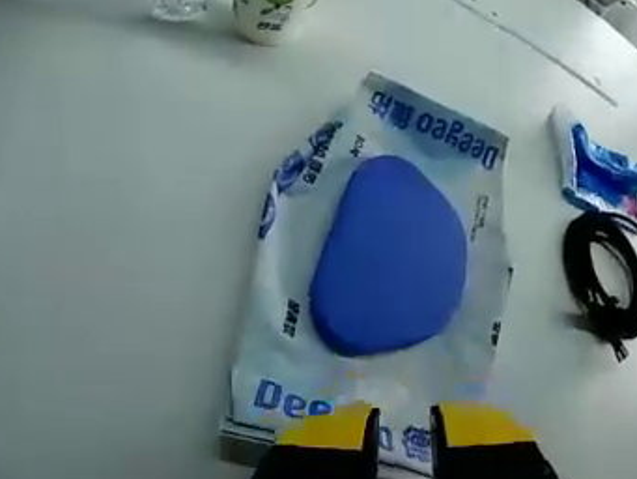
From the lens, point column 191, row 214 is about 18 cm away.
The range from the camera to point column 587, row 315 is 22 cm.
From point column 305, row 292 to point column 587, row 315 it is 19 cm.
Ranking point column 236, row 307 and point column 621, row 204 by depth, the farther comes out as point column 621, row 204.
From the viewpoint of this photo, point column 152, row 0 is 22 cm away.
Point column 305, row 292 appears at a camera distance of 17 cm.
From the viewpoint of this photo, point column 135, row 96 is 20 cm away.
